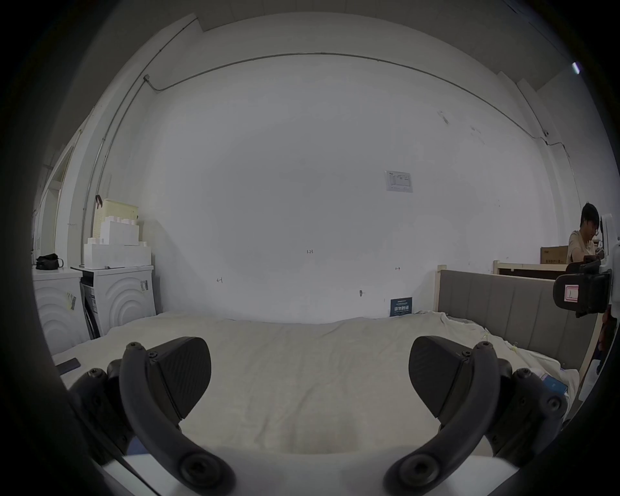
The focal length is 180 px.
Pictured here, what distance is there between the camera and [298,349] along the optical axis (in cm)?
75.6

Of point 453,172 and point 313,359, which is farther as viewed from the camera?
point 453,172

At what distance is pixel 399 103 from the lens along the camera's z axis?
4.056ft

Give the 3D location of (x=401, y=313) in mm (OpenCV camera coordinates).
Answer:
(664, 470, 1173)

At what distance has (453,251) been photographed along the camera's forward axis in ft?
3.908

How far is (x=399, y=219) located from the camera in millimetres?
1203

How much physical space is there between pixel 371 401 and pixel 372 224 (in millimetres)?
1046

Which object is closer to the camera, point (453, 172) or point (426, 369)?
point (426, 369)

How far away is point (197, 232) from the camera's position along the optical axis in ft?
3.966

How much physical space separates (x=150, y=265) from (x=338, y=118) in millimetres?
1929

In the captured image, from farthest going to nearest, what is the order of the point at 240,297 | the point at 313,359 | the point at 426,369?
the point at 240,297 → the point at 313,359 → the point at 426,369

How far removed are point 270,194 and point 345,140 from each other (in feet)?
2.311

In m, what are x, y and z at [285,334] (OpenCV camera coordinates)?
(-0.134, 0.468, 0.923)

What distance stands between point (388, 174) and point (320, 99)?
888 millimetres

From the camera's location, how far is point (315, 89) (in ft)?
4.046

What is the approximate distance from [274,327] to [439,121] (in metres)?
2.328

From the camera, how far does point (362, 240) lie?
120.0 cm

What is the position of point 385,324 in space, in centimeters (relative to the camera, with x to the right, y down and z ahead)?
(45.6, 45.9, 99.2)

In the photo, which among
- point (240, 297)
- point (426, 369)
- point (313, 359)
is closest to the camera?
point (426, 369)

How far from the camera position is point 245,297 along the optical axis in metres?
1.183

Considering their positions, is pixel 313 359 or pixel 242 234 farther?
pixel 242 234

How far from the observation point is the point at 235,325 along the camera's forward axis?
1008 millimetres

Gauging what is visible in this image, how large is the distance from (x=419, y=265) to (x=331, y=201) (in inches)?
31.37
